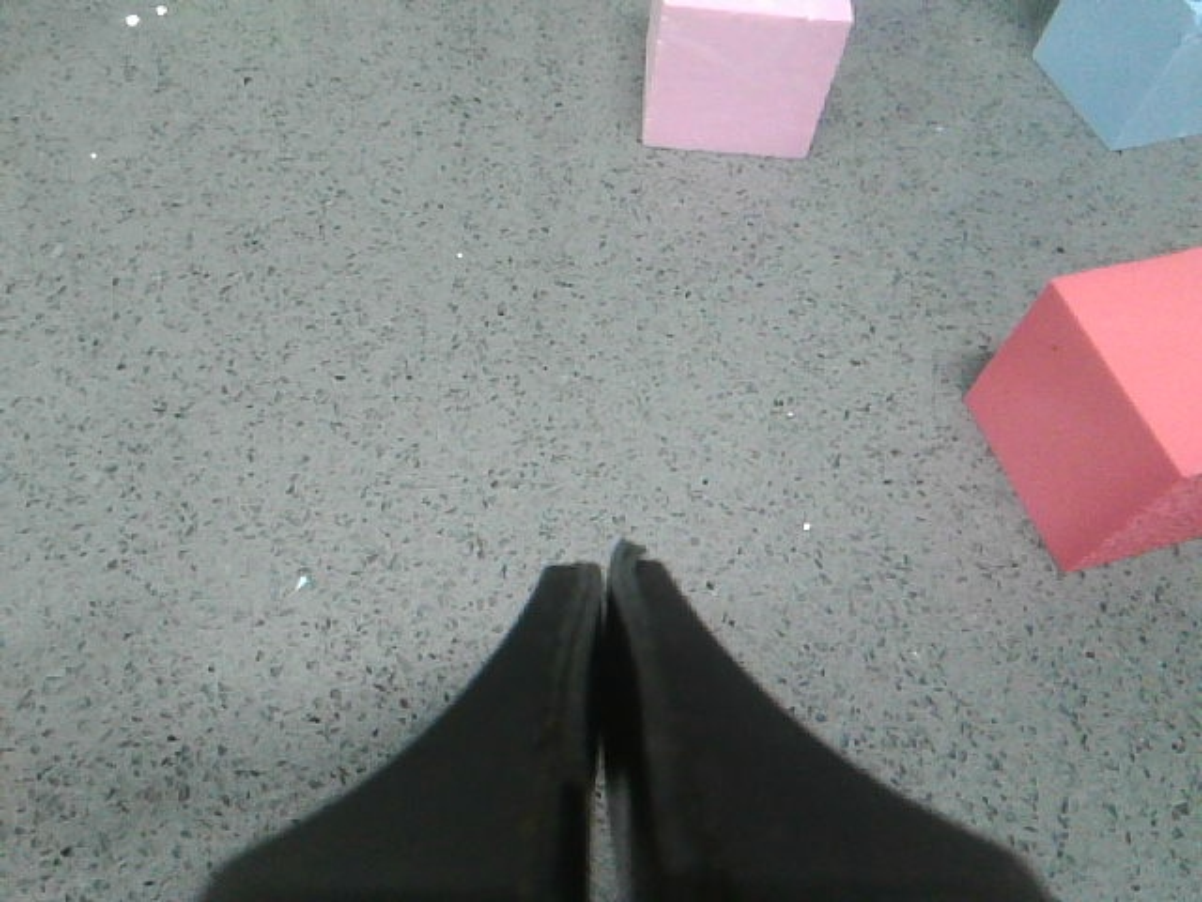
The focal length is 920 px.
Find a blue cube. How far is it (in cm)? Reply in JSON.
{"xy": [1133, 68], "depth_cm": 34.4}
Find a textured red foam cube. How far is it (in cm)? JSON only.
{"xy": [1110, 414], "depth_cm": 23.4}
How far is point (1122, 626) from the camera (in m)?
0.258
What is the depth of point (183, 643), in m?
0.238
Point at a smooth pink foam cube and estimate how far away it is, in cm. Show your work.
Pixel: (746, 72)
Edges: (646, 69), (832, 80)
Span in pixels = sqrt((832 - 646)^2 + (80 - 69)^2) = 186 px
Actual span: about 6.4 cm
Distance = focal length * actual span / span in pixels = 920 * 6.4 / 186 = 31.7 cm
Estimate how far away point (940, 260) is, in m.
0.326
